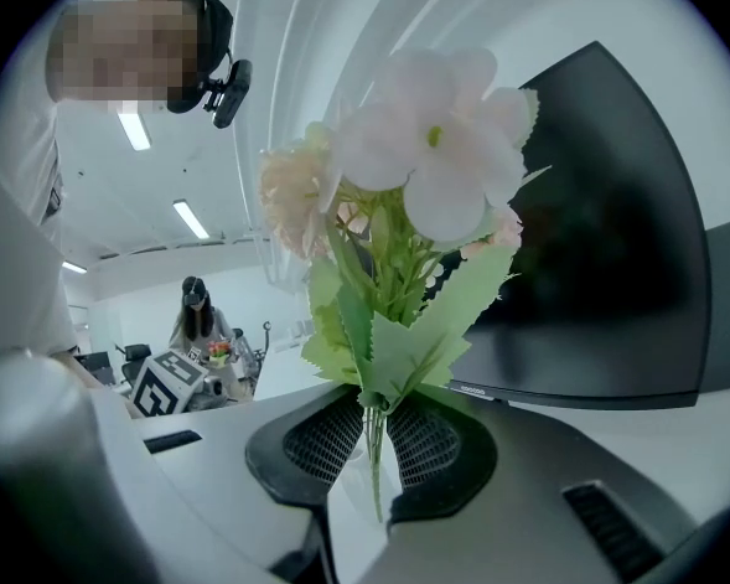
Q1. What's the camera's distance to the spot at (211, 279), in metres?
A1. Roughly 3.28 m from the viewpoint.

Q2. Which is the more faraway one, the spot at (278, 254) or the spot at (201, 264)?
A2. Farther: the spot at (201, 264)

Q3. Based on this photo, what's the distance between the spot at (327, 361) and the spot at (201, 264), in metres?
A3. It comes to 4.97 m.

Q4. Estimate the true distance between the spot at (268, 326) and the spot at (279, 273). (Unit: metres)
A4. The distance is about 1.03 m.

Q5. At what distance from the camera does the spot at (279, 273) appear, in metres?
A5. The depth is 3.40 m.

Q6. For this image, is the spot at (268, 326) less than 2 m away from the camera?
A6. No

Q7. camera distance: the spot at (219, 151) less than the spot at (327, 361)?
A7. No

